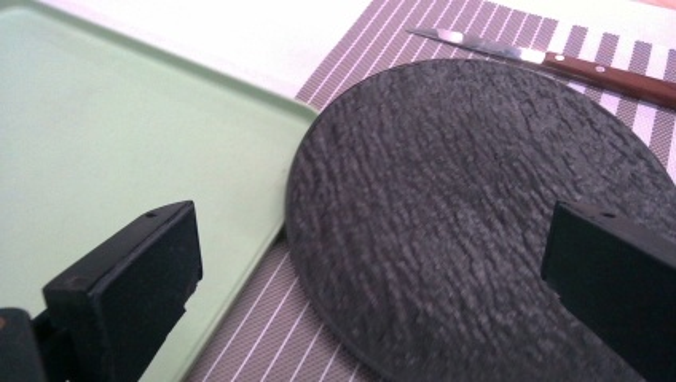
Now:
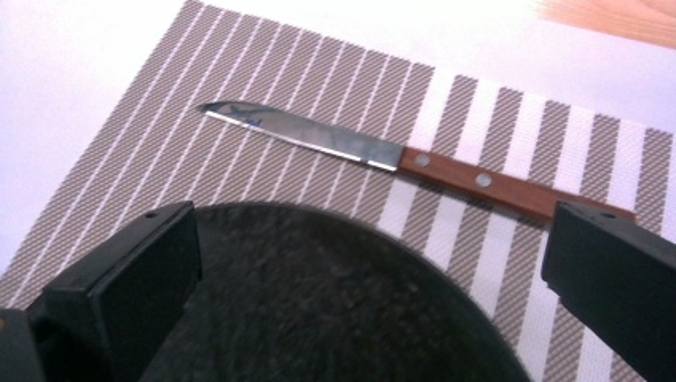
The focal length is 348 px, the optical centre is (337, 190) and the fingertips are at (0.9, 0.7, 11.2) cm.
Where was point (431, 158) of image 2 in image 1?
[565, 57]
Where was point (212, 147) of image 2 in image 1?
[418, 49]
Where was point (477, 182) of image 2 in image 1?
[597, 70]
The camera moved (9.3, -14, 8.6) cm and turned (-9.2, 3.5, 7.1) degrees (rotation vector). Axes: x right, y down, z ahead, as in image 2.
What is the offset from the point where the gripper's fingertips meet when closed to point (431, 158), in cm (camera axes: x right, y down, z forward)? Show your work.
Match in image 1: (565, 57)
Lens distortion: small
Without the rotation = (565, 57) rotated by (9.2, -3.5, -7.1) degrees = (531, -33)
Parallax in y = -33 - 158 = -191 px
Pixels from centre = -33 - 190 = -223 px
Depth = (focal length · move down - pixels from centre · move ahead) / parallax = (348 · (-14) - (-223) · 8.6) / (-191) = (-4872 - (-1917.8)) / (-191) = -2954.2 / (-191) = 15.5 cm
Right of the camera = (x - centre x) · depth / focal length = (431 - 337) · 15.5 / 348 = 4.2 cm
Down from the camera = (y - centre y) · depth / focal length = (158 - 190) · 15.5 / 348 = -1.4 cm
From the fingertips = (right, down, depth) - fingertips = (4.2, -1.4, 15.5) - (0.9, 0.7, 11.2) = (3.3, -2.1, 4.3) cm
If I closed now, would that point be between the fingertips? no
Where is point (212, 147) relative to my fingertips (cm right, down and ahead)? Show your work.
Match in image 1: (418, 49)
Lens distortion: small
Without the rotation = (418, 49) rotated by (9.2, -3.5, -7.1) degrees = (379, -28)
Parallax in y = -28 - 147 = -175 px
Pixels from centre = -28 - 190 = -218 px
Depth = (focal length · move down - pixels from centre · move ahead) / parallax = (348 · (-14) - (-218) · 8.6) / (-175) = (-4872 - (-1874.8)) / (-175) = -2997.2 / (-175) = 17.1 cm
Right of the camera = (x - centre x) · depth / focal length = (212 - 337) · 17.1 / 348 = -6.1 cm
Down from the camera = (y - centre y) · depth / focal length = (147 - 190) · 17.1 / 348 = -2.1 cm
From the fingertips = (right, down, depth) - fingertips = (-6.1, -2.1, 17.1) - (0.9, 0.7, 11.2) = (-7.0, -2.8, 5.9) cm
If I closed now, would that point be between the fingertips? no
